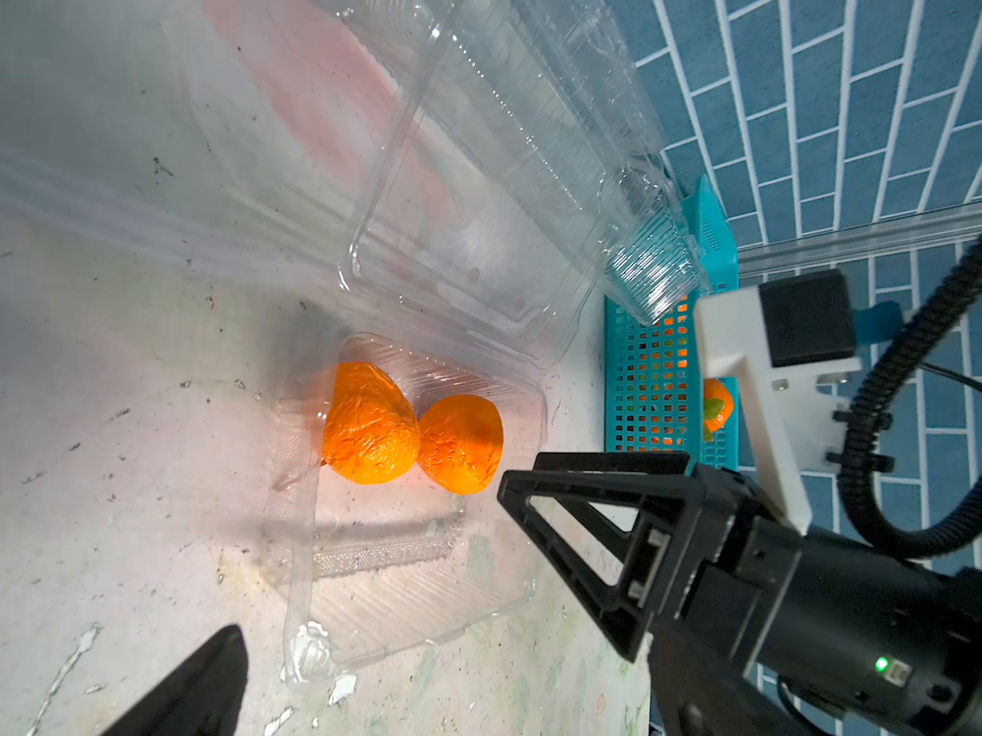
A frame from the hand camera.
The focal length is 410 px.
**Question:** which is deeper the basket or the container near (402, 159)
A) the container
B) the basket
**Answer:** B)

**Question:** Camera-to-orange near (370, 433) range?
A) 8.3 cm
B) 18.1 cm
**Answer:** B)

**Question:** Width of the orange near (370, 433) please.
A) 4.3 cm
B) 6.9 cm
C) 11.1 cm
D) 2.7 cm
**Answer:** A)

